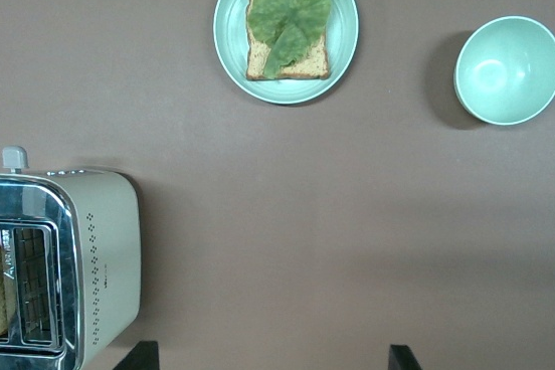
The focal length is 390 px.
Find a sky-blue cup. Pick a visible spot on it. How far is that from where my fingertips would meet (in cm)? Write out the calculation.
Where the fingertips would meet: pixel (274, 365), depth ≈ 16.4 cm
Sky-blue cup: pixel (509, 68), depth ≈ 53.7 cm
Ahead = object depth − fingertip depth = 53.7 − 16.4 = 37.3 cm
Right of the fingertips ≈ 30.3 cm
Down from the fingertips ≈ -27.0 cm
Distance = √(ahead² + right² + down²) = √(37.3² + 30.3² + (-27.0)²) = 55.1 cm
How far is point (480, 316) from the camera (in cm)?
60.9
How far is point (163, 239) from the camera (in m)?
0.610
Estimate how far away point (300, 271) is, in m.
0.609
